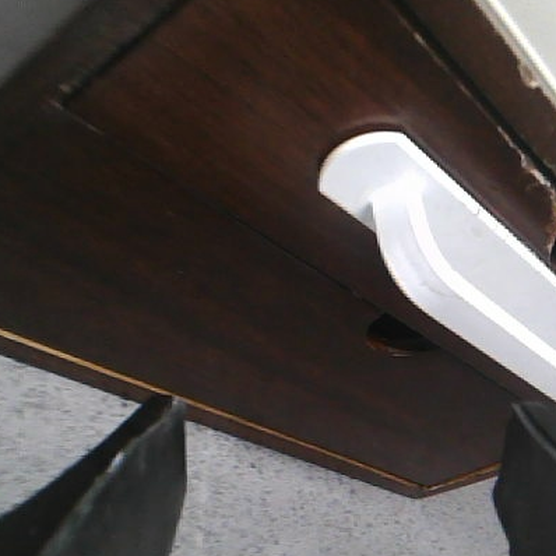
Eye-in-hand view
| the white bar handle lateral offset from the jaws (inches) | right: 2 |
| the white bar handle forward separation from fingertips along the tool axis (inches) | 3 |
